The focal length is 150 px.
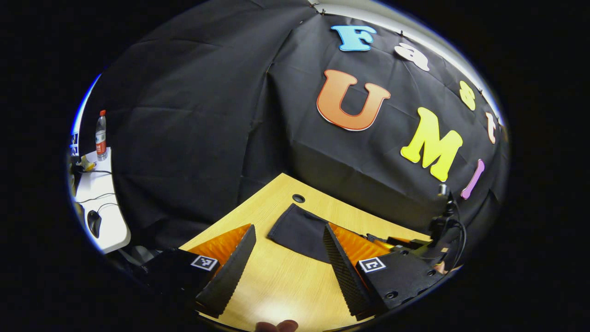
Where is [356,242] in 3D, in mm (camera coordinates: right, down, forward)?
(51, 69, 101)

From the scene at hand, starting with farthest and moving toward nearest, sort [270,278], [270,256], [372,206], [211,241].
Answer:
[372,206]
[270,256]
[270,278]
[211,241]

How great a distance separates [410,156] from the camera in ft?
1.701

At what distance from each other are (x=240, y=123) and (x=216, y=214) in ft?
1.962

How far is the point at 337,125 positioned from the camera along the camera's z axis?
23.66 inches

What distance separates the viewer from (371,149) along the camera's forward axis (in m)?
0.580

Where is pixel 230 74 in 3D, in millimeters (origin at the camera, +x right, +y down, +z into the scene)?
(-267, -448, 446)

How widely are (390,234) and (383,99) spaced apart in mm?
687

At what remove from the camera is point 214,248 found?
0.291ft

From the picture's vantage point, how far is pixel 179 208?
1.836ft

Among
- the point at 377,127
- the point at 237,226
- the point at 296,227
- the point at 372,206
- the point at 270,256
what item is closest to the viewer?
the point at 270,256

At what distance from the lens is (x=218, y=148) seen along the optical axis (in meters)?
0.604

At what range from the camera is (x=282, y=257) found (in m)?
0.280

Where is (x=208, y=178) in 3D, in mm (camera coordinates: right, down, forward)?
(-423, 52, 638)

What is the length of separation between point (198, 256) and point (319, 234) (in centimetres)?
38.7

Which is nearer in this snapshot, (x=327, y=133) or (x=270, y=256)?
(x=270, y=256)

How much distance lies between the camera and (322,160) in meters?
0.660

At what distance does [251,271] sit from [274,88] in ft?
2.482

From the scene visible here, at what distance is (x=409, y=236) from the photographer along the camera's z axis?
1.721ft

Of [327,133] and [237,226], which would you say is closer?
[237,226]

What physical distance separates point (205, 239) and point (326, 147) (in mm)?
588

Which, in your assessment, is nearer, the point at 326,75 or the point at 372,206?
the point at 326,75

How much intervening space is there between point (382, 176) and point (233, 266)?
68.1cm
